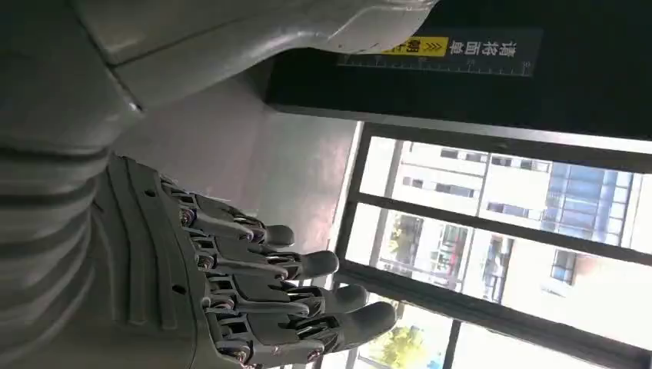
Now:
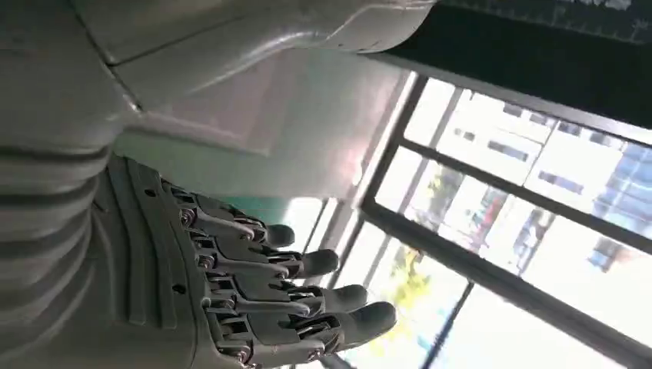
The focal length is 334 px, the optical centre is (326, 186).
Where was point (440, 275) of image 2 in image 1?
[425, 322]
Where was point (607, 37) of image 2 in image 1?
[507, 75]
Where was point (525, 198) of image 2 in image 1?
[482, 228]
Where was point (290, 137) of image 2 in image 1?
[270, 198]
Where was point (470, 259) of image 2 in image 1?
[448, 297]
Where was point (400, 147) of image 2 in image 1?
[359, 203]
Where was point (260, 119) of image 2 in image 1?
[243, 184]
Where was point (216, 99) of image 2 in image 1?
[206, 169]
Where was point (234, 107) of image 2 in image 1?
[221, 175]
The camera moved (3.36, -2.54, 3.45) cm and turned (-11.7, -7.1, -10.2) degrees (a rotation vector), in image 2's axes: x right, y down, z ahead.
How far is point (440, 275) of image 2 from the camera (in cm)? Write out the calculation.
Same point in image 1: (425, 322)
Lens distortion: small
With the camera's turn undone = (425, 322) rotated by (11.7, 7.1, 10.2) degrees = (444, 270)
Shift in y = 270 - 275 = -5 px, too small to triangulate
Estimated depth ~ 229.4 cm
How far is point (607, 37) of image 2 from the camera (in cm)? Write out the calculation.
Same point in image 1: (507, 75)
Lens distortion: small
With the camera's turn undone = (507, 75) rotated by (11.7, 7.1, 10.2) degrees = (612, 24)
Shift in y = 24 - 37 = -13 px
Pixels from centre = 24 - 186 = -162 px
Depth = (focal length * move down - pixels from centre * move ahead) / shift = (334 * (-2.54) - (-162) * 3.45) / (-13) = (-848.36 - (-558.9)) / (-13) = -289.46 / (-13) = 22.3 cm
